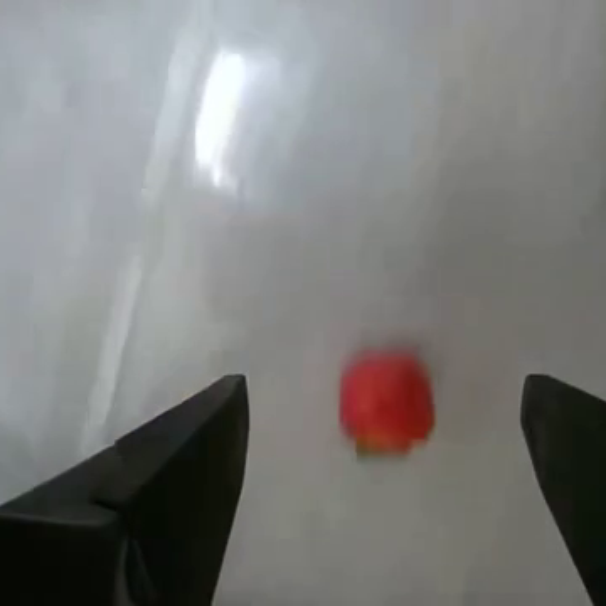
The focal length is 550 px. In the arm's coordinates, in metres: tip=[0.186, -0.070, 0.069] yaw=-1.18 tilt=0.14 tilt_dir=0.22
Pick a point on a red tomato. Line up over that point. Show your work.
Red tomato: pixel (384, 401)
Spot straight below the gripper: (358, 309)
Gap right in the picture ≈ 0.008 m
Gap up in the picture ≈ -0.028 m
Picture right, in the arm's axes = (cos(yaw), sin(yaw)) = (cos(-1.18), sin(-1.18)) = (0.381, -0.925)
Picture up, in the arm's axes = (-sin(yaw), cos(yaw)) = (0.925, 0.381)
Move = gap right × picture right + gap up × picture up = 0.008 × (0.381, -0.925) + (-0.028) × (0.925, 0.381) = (-0.023, -0.018) m
Goal = tip + move = (0.186, -0.070) + (-0.023, -0.018) = (0.163, -0.088) m
Distance to move = √((-0.023)² + (-0.018)²) = 0.029 m
Lined up already (within 0.02 m)? 0.029 ≥ 0.02, so no
